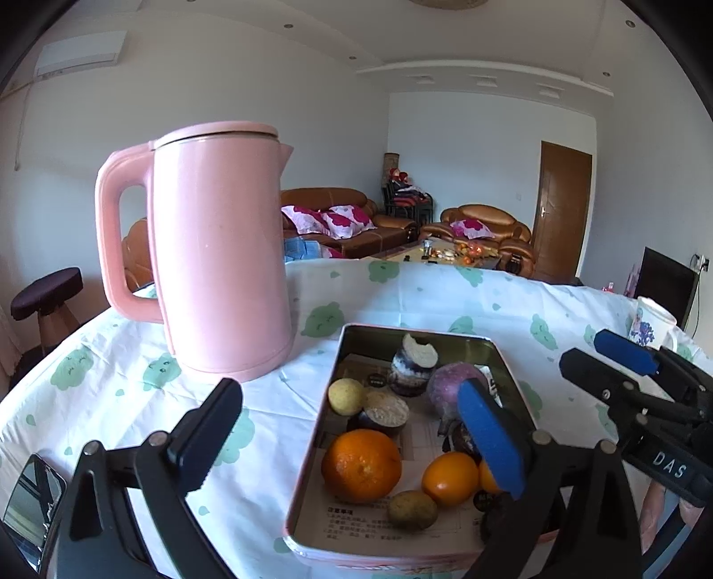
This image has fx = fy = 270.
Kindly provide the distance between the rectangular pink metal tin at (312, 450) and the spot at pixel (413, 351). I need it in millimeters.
127 mm.
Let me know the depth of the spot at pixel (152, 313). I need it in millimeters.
215 mm.
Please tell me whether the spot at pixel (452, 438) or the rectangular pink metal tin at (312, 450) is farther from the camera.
The spot at pixel (452, 438).
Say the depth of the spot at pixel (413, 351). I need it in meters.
0.228 m.
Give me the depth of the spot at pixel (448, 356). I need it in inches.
10.0 in.
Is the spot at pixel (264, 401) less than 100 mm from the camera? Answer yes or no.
No.
